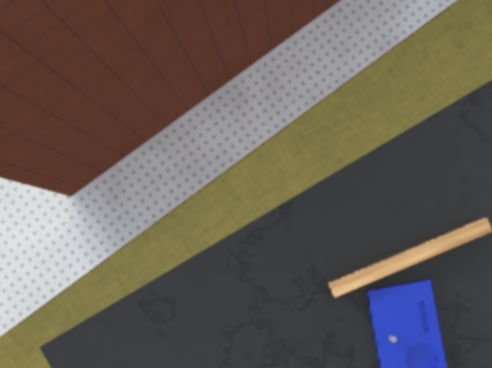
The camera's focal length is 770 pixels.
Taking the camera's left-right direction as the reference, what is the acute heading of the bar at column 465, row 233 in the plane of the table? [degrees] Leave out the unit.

22

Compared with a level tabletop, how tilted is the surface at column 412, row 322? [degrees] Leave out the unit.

1

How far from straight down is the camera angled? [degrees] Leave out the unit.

7

